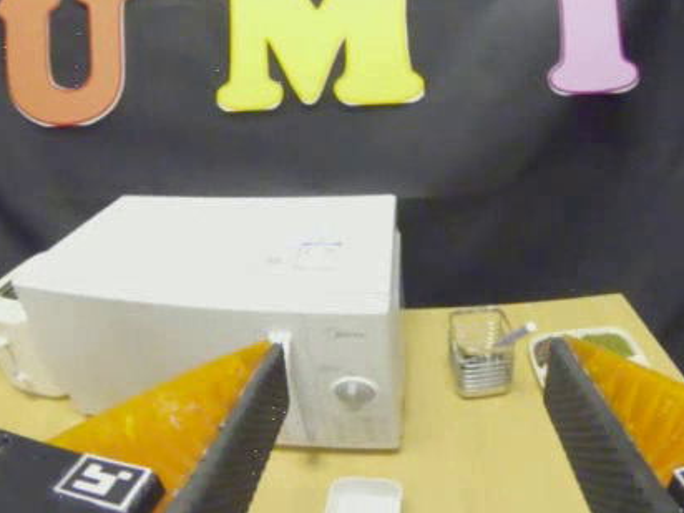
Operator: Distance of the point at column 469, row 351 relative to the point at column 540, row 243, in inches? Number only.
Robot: 13.8
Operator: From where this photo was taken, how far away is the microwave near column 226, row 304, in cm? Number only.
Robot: 49.2
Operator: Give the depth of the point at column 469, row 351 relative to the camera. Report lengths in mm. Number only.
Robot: 675
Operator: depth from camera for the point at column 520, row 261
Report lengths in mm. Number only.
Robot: 938
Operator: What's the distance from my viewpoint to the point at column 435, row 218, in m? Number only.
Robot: 0.922
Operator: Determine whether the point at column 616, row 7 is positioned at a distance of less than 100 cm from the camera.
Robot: Yes.
